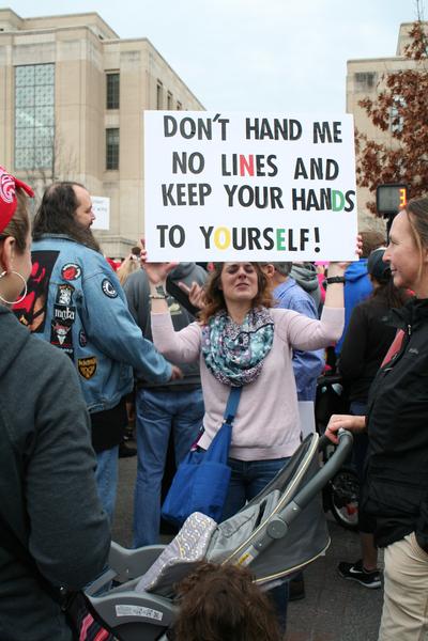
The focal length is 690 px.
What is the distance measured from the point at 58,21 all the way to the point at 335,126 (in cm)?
5684

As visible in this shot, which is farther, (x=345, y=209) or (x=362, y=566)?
(x=362, y=566)

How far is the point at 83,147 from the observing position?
1855 inches

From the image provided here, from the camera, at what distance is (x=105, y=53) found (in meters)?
49.8

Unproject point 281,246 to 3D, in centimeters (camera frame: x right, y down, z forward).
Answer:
(33, -36, 334)

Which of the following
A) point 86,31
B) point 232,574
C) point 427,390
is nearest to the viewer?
point 232,574

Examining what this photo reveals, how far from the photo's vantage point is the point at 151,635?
2.44m

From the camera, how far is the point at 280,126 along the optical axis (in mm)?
3389

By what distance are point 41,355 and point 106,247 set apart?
4247cm

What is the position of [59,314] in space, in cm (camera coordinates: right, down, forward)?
(-72, -3, 318)

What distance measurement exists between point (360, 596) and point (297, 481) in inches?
80.2

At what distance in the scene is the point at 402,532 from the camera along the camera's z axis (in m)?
2.42

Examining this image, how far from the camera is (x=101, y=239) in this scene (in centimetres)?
4372

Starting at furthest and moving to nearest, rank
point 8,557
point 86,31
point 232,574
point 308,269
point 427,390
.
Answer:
point 86,31 > point 308,269 > point 427,390 > point 232,574 > point 8,557

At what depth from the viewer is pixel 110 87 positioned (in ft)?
164

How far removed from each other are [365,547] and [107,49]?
5085cm

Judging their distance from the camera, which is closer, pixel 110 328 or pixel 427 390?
pixel 427 390

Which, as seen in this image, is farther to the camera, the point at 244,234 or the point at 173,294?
the point at 173,294

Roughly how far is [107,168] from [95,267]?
161 ft

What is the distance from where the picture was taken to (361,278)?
5574mm

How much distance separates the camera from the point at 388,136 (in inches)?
1430

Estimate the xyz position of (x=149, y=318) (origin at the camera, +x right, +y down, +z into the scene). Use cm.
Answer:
(-44, -1, 466)

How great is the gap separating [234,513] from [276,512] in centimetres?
79
